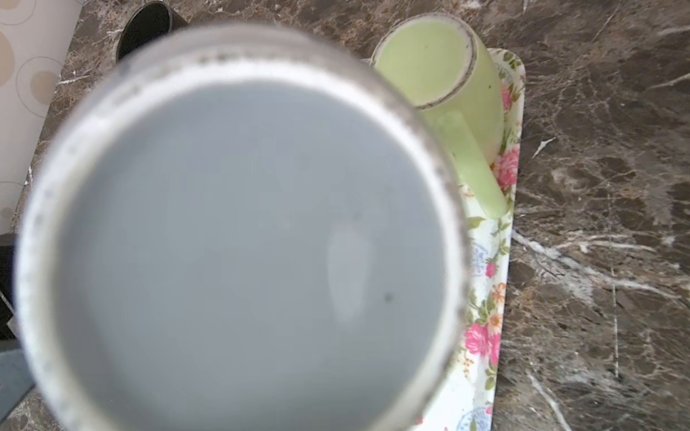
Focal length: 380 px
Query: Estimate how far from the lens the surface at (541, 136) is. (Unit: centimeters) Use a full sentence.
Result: The camera is separated from the surface at (541, 136) by 29.2 centimeters.
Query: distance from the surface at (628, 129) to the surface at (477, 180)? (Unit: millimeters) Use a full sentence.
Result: A straight line from the surface at (628, 129) to the surface at (477, 180) would be 117 millimeters long.
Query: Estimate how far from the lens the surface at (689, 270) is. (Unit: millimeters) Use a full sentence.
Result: The estimated depth of the surface at (689, 270) from the camera is 255 millimeters.
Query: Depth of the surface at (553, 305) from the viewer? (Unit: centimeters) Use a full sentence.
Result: Looking through the camera, the surface at (553, 305) is about 27.2 centimeters away.
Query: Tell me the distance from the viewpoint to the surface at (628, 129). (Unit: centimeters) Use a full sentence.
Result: Along the camera's viewing axis, the surface at (628, 129) is 27.6 centimeters out.
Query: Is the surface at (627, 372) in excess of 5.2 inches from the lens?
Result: yes
